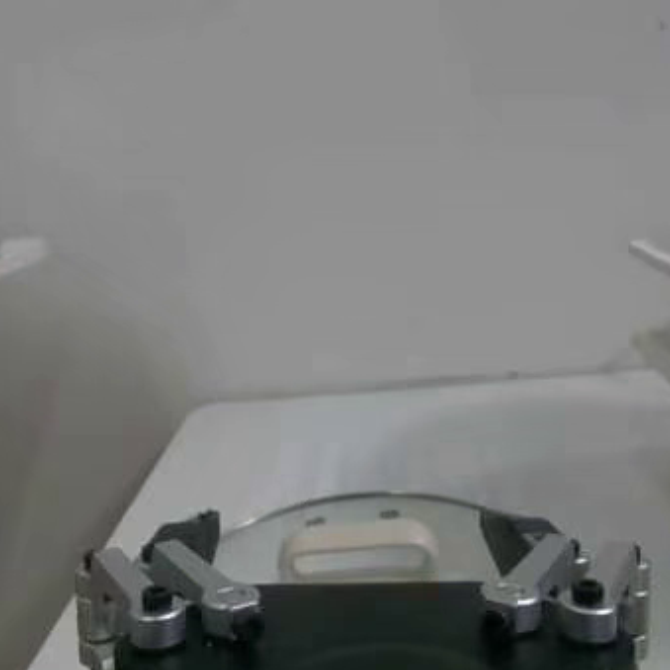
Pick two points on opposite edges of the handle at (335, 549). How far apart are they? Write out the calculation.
Real size ~ 8.4 cm
Edges: (281, 551), (437, 548)
Apparent size = sqrt((437 - 281)**2 + (551 - 548)**2) = 156 px
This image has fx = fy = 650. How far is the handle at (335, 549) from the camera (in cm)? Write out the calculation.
Distance from the camera = focal length * real size / apparent size = 650 * 8.4 / 156 = 35.0 cm
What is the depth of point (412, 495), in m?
0.500
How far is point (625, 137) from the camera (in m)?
0.608
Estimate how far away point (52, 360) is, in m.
0.743
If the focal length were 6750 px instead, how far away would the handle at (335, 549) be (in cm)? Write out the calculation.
Distance from the camera = focal length * real size / apparent size = 6750 * 8.4 / 156 = 363.5 cm
